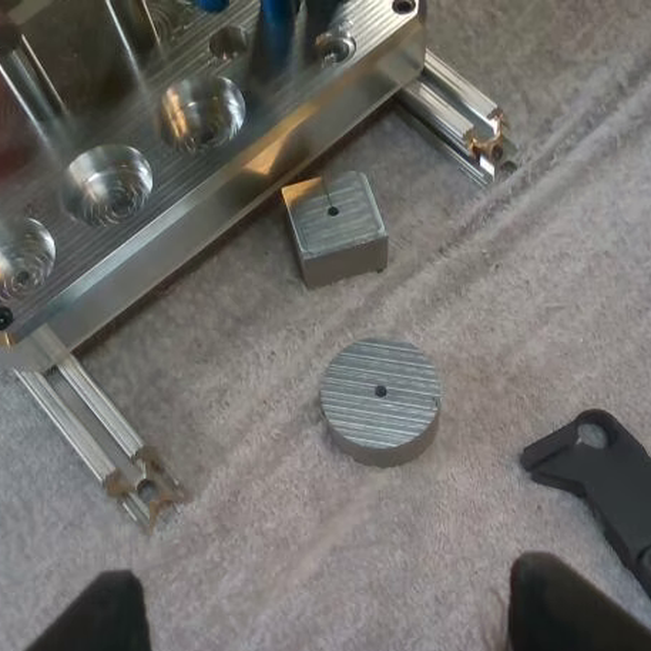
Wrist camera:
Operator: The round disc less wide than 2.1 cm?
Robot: no
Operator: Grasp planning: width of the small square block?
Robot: about 4 cm
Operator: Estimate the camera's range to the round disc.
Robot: about 35 cm
